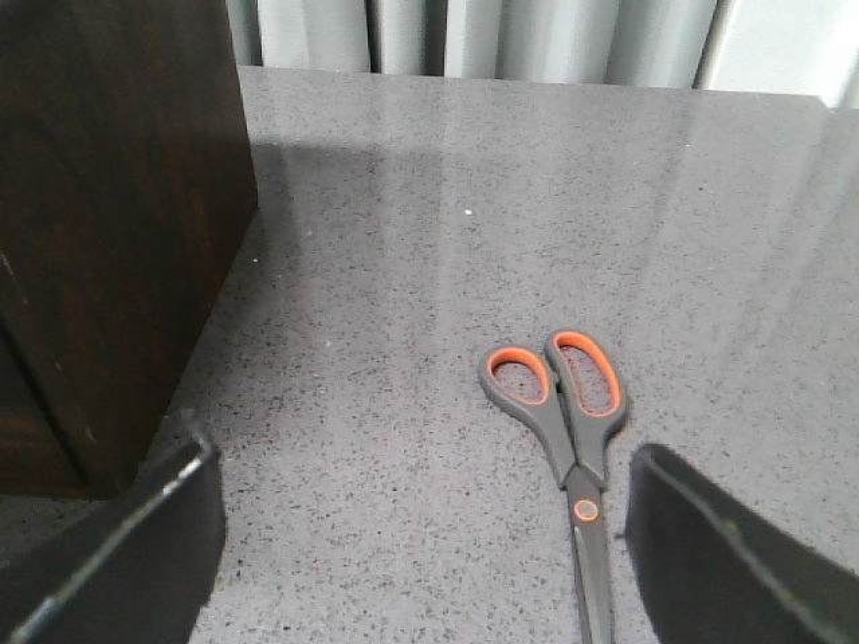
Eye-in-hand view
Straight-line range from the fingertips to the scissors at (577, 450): 0.225 m.
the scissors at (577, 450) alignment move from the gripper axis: Right: 0.073 m; down: 0.110 m.
